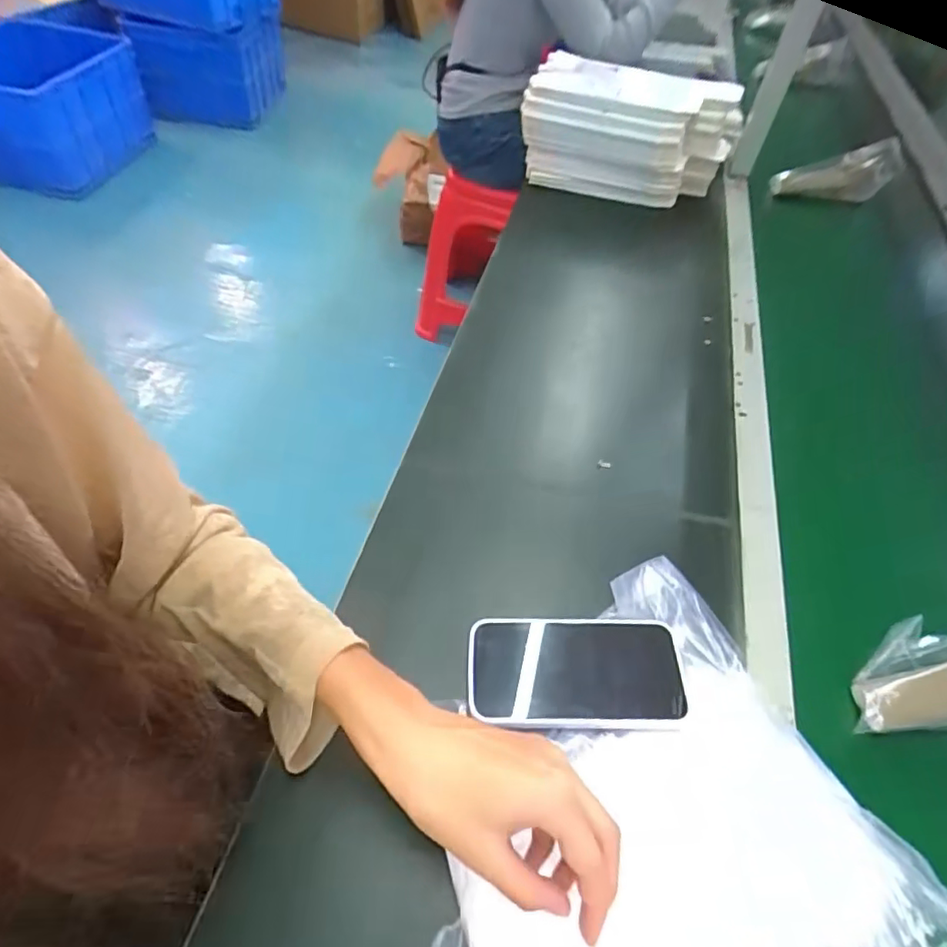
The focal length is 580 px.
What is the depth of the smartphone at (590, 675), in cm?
41.1
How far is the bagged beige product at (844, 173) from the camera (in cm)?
88.3
